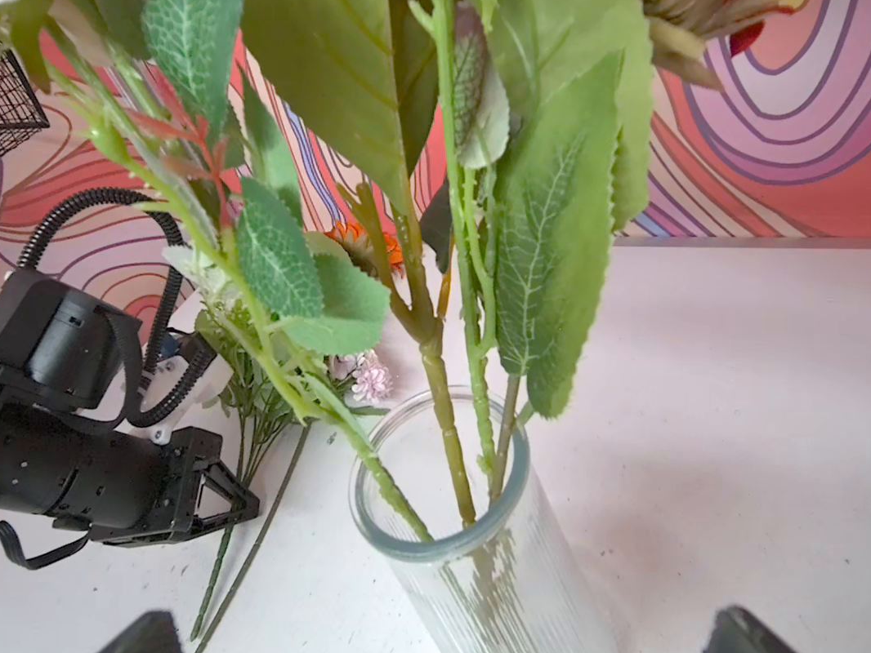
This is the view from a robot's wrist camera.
In the image, going from the leaf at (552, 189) to the vase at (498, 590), is the direction up or down?
=> down
Which way — right or left — should the gripper move to line up with the leaf?
=> right
What direction should the gripper shift laterally to get closer to the vase?
=> right
